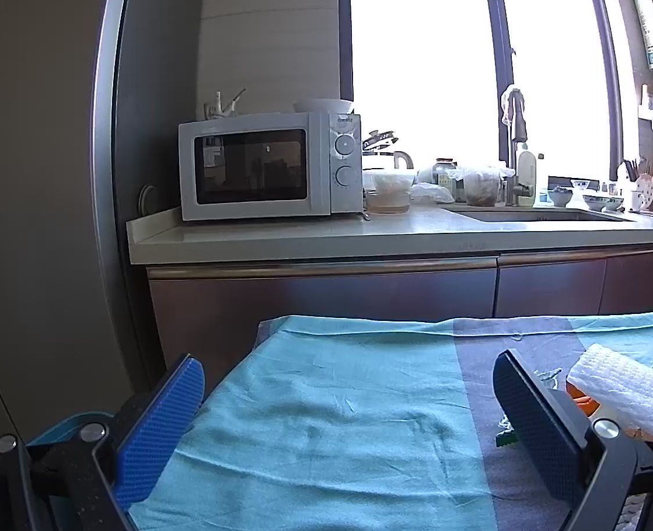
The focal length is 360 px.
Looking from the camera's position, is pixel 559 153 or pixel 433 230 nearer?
pixel 433 230

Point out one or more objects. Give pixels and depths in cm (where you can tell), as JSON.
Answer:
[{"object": "tall fridge", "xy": [41, 168]}, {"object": "foam net", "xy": [636, 395]}, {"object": "sink", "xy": [537, 214]}, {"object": "microwave", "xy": [269, 168], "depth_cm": 83.9}, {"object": "kitchen counter", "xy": [402, 237], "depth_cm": 67.8}]

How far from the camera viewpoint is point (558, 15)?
3.847 ft

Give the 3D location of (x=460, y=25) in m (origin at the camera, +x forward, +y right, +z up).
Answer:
(1.198, 0.555, 1.016)

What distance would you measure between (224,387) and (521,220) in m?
1.08

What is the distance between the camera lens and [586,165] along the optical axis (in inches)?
53.96

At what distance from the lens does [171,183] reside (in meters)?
0.91

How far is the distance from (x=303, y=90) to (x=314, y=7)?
1.121 ft

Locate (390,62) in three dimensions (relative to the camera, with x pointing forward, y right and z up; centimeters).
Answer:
(123.8, 24.3, 79.5)

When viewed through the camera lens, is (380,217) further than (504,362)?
Yes

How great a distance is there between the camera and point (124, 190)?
0.66 meters

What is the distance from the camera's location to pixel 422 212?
97.7 centimetres

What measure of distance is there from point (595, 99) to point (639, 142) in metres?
0.32

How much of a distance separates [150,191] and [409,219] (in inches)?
24.85

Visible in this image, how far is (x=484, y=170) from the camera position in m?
1.14

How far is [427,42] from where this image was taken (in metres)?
1.22

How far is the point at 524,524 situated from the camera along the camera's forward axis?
155mm

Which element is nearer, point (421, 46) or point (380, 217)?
point (380, 217)
